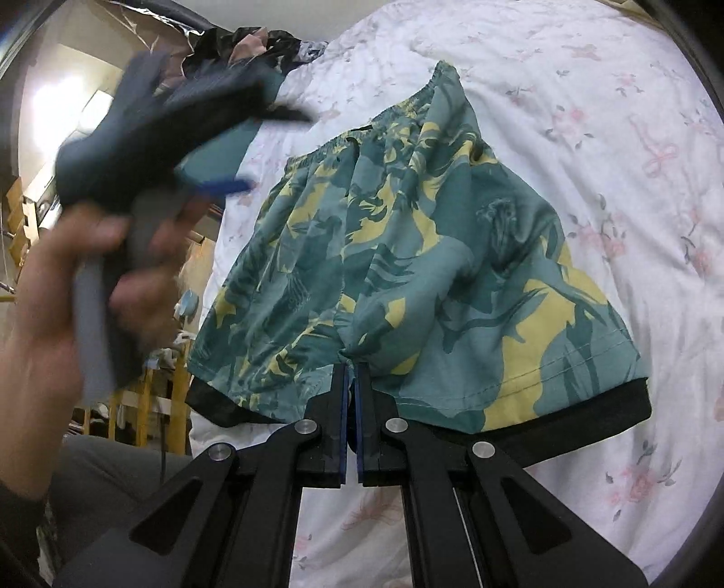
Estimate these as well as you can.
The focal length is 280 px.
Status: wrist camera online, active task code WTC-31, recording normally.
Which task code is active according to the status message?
WTC-31

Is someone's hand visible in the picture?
Yes, on the left side.

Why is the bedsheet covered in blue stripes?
It isn't striped; the sheet is white with a pinkish floral print.

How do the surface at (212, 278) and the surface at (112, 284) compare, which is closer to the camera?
The surface at (112, 284)

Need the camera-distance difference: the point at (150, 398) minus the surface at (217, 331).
Approx. 88.4 cm

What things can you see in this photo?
A pair of patterned shorts on a floral sheet, a hand holding a blurry dark device, black gripper jaws, and some clutter in the background.

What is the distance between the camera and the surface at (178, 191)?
Approx. 12.1 cm

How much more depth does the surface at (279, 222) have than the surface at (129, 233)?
Approx. 23.3 cm

